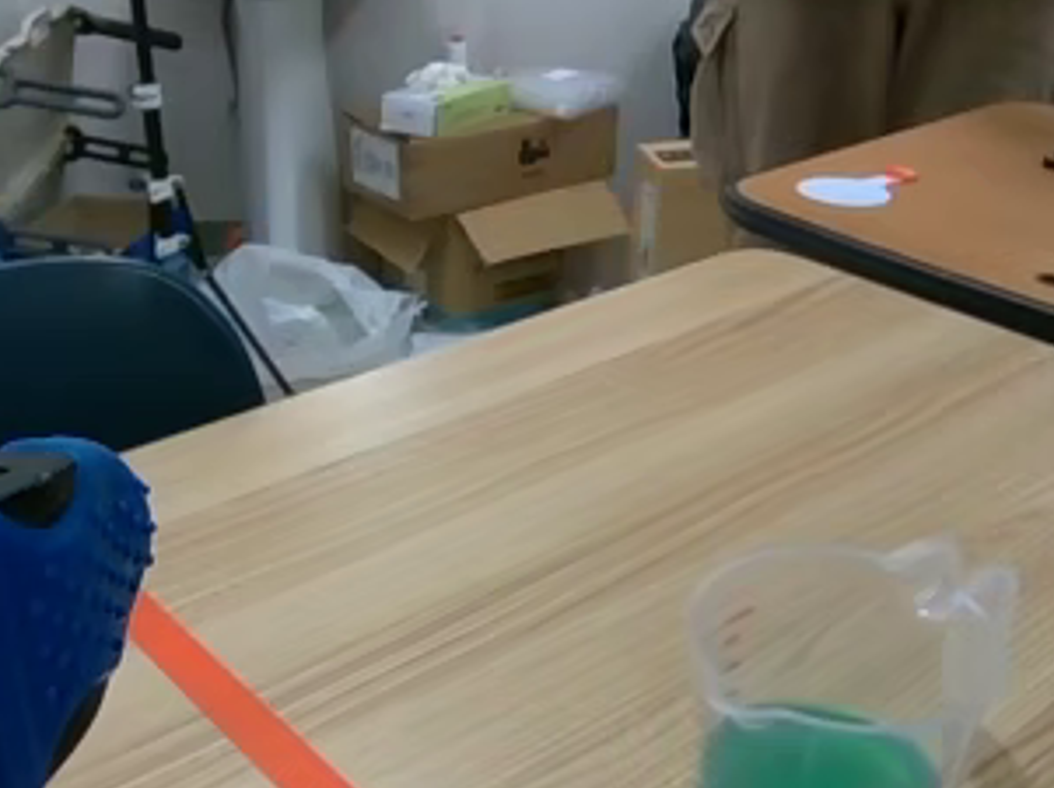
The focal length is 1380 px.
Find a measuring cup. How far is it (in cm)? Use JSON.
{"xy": [849, 663], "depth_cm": 43.8}
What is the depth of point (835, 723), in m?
0.376
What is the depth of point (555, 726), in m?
0.500
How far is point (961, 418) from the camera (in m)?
0.725
